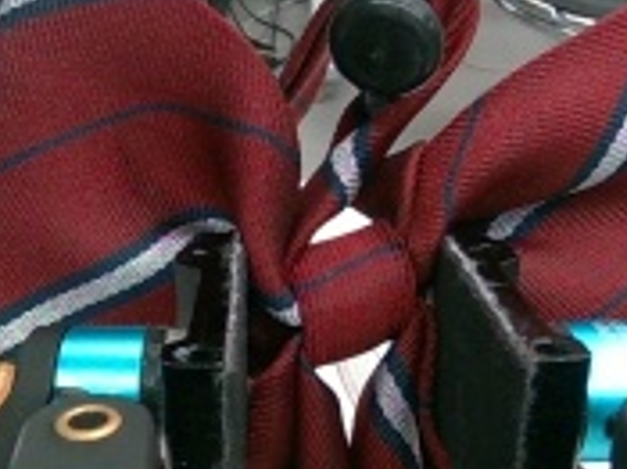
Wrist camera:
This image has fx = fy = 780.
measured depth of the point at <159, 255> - 9.7 cm
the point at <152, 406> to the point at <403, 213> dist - 3.8 cm
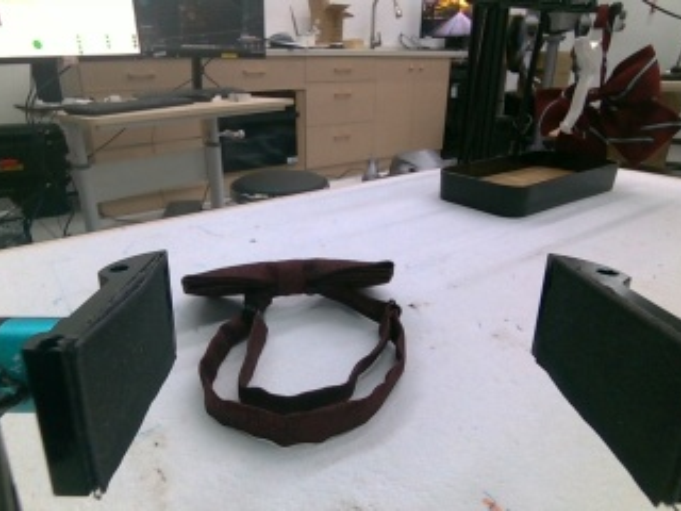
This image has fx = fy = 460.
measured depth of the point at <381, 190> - 52.7 cm
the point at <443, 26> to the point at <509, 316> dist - 364.9 cm
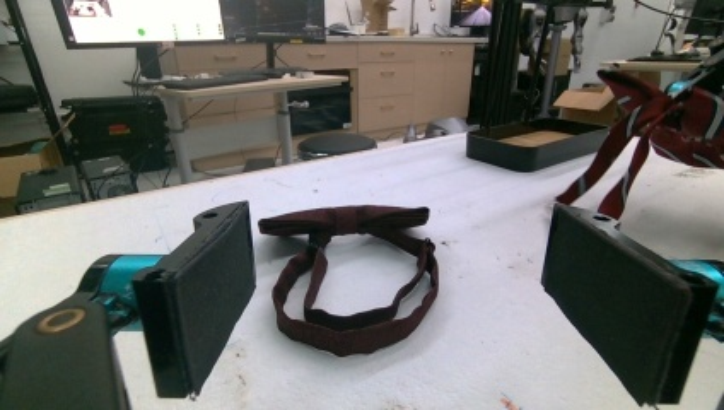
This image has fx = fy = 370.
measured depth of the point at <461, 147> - 53.1 cm
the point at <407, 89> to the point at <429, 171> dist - 290.8 cm
